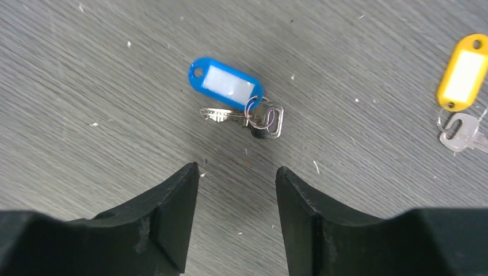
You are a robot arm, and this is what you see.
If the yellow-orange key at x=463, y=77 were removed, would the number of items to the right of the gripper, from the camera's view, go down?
yes

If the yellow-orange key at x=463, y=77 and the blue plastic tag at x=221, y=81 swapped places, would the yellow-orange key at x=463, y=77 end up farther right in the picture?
no

